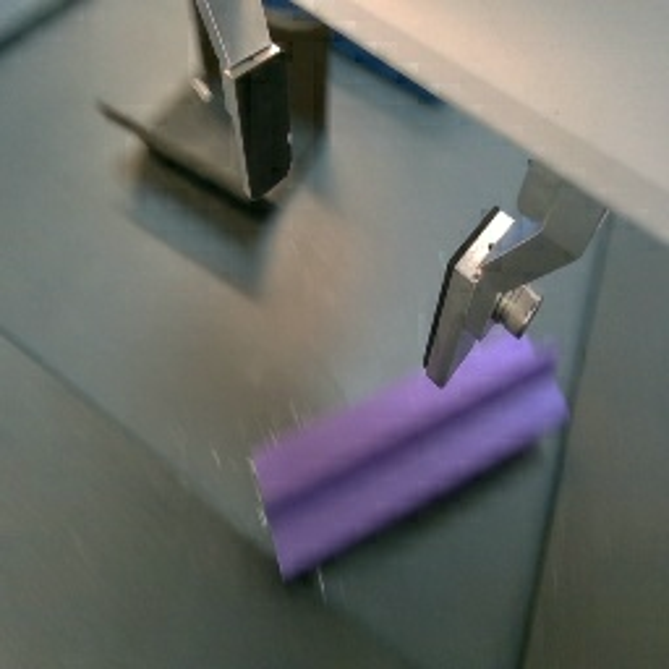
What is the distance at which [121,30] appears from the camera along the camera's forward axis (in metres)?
0.375

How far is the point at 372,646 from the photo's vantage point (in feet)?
0.553

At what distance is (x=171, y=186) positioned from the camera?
293 mm

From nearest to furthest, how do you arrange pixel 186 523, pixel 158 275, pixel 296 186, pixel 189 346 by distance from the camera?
pixel 186 523, pixel 189 346, pixel 158 275, pixel 296 186

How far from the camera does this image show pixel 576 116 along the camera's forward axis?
0.205ft

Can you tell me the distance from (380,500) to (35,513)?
135 mm

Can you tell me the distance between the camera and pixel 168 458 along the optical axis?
0.691 feet

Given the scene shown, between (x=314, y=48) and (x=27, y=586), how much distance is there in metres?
0.270

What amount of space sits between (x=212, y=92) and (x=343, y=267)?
0.542ft

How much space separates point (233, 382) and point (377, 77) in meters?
0.248

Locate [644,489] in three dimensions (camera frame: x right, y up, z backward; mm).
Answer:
(137, -51, -175)

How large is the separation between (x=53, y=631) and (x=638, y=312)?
0.289 meters

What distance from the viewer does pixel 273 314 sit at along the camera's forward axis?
250 millimetres

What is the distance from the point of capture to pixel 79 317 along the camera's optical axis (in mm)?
245

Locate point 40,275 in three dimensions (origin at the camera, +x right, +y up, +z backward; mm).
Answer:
(-182, 28, -257)

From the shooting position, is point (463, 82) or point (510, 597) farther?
point (510, 597)

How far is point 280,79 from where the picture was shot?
146 mm

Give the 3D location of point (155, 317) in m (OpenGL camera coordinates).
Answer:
(-0.104, 0.008, -0.246)

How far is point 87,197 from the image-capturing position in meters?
0.286

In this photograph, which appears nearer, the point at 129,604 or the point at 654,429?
the point at 129,604

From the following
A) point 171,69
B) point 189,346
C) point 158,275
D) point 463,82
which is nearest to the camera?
point 463,82

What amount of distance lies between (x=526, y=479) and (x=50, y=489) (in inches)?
8.70

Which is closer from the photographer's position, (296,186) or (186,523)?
(186,523)
